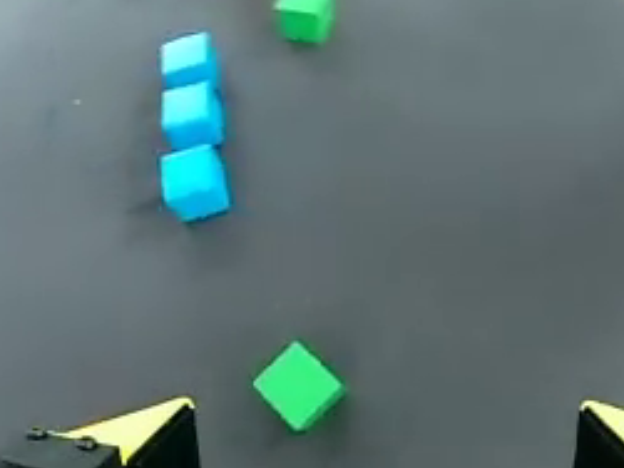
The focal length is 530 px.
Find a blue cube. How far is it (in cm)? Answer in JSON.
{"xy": [192, 175], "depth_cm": 27.7}
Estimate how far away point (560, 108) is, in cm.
32.7
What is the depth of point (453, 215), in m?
0.297
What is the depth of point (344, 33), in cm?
35.5
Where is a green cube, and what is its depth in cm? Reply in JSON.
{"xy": [297, 382], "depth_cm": 23.2}
